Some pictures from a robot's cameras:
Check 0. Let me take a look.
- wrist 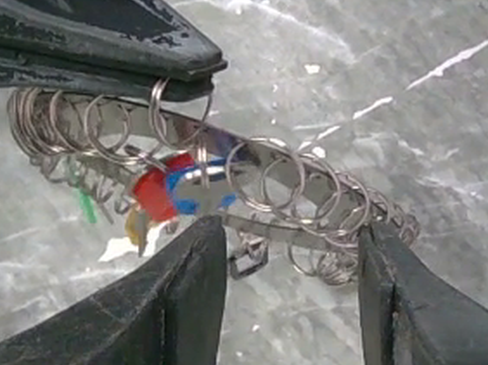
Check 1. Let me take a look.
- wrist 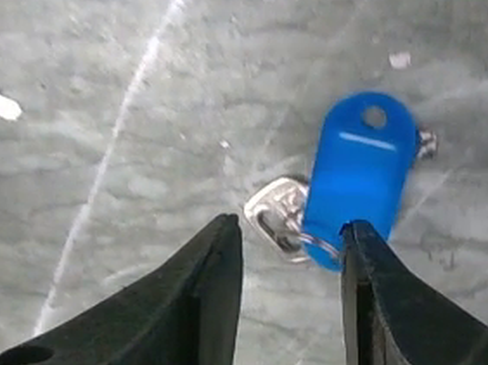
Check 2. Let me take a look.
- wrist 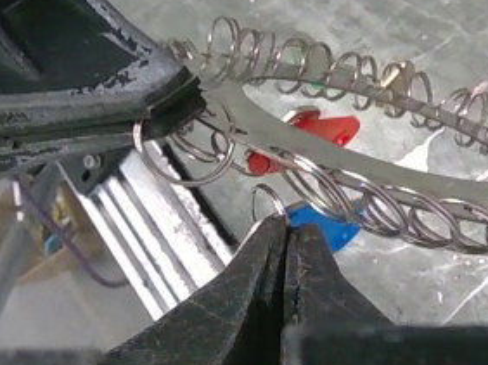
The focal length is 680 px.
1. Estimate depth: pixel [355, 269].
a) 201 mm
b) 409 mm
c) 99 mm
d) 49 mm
b) 409 mm
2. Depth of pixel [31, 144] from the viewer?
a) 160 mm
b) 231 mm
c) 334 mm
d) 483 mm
a) 160 mm
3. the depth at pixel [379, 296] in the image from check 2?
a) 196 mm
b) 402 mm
b) 402 mm
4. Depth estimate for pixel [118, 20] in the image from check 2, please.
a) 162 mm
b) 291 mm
a) 162 mm
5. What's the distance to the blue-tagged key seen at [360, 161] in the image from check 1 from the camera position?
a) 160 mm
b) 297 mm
a) 160 mm
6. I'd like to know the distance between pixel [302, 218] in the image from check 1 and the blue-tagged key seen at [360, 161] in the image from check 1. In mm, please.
22 mm
